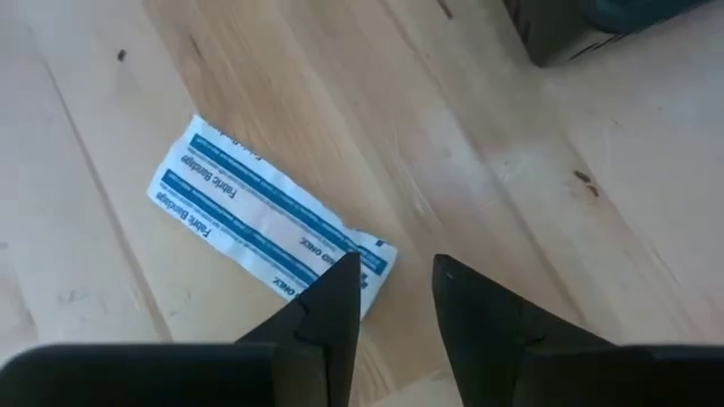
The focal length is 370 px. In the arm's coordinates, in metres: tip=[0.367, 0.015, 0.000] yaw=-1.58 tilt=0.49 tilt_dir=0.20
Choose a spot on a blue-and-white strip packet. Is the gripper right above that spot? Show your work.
Blue-and-white strip packet: at (240, 204)
Going straight down, the gripper lands at: (398, 266)
Error right in the image ≈ -0.054 m
Error up in the image ≈ 0.022 m
Image right, in the arm's axes = (cos(yaw), sin(yaw)) = (cos(-1.58), sin(-1.58)) = (-0.009, -1.000)
Image up, in the arm's axes = (-sin(yaw), cos(yaw)) = (1.000, -0.009)
Move = error right * image right + error up * image up = -0.054 * (-0.009, -1.000) + 0.022 * (1.000, -0.009) = (0.022, 0.054) m
Goal = tip + move = (0.367, 0.015) + (0.022, 0.054) = (0.389, 0.069) m
Distance to move = sqrt(0.022^2 + 0.054^2) = 0.058 m
Lined up (within 0.02 m)? 0.058 >= 0.02, so no
